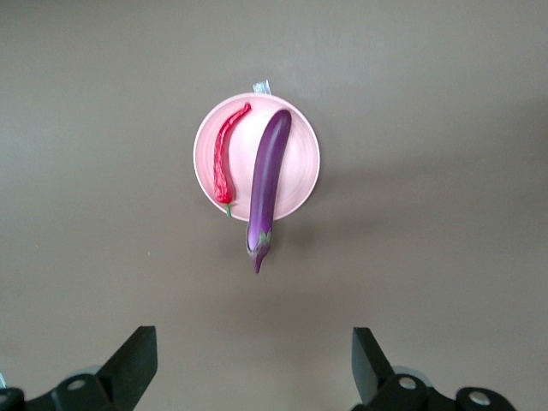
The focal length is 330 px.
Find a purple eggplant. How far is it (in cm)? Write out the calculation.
Location: (271, 150)
Opposite edges: (253, 260), (278, 110)
Span in the image = sqrt((278 - 253)^2 + (260 - 110)^2) = 152 px
True span: about 23.2 cm
Distance = focal length * true span / span in the image = 330 * 23.2 / 152 = 50.4 cm
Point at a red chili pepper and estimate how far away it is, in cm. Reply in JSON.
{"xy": [225, 188], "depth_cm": 52.6}
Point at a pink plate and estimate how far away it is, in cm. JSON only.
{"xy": [301, 157], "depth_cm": 51.9}
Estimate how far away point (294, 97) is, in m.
0.499
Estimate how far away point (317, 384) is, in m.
0.651
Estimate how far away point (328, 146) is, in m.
0.515
